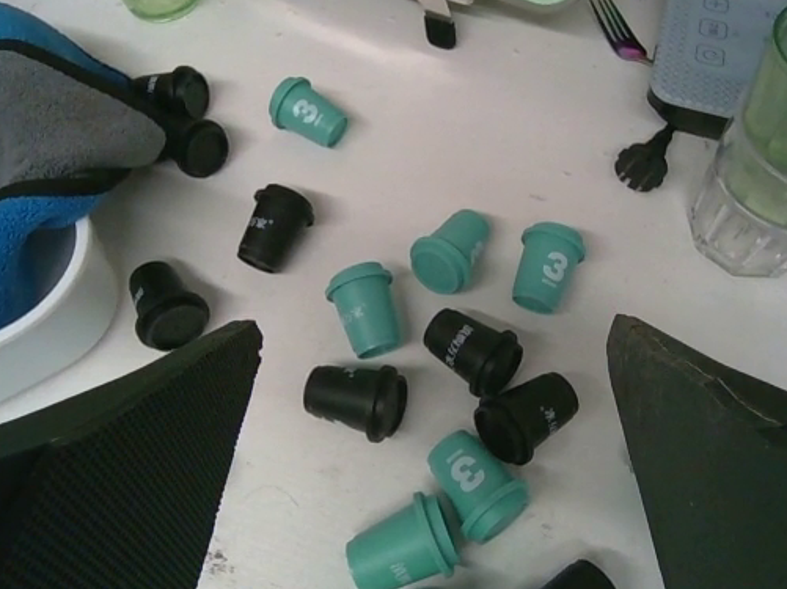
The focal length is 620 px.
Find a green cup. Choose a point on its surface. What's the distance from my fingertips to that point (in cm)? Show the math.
Where the fingertips would meet: at (409, 337), depth: about 14.9 cm
Green cup: at (409, 548), depth: about 25.2 cm
Ahead = object depth - fingertip depth = 25.2 - 14.9 = 10.3 cm
Right of the fingertips: about -0.4 cm
Down from the fingertips: about 9.9 cm
Distance = sqrt(ahead^2 + right^2 + down^2) = sqrt(10.3^2 + (-0.4)^2 + 9.9^2) = 14.3 cm
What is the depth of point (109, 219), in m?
0.369
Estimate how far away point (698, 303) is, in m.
0.344
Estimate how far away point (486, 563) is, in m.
0.276
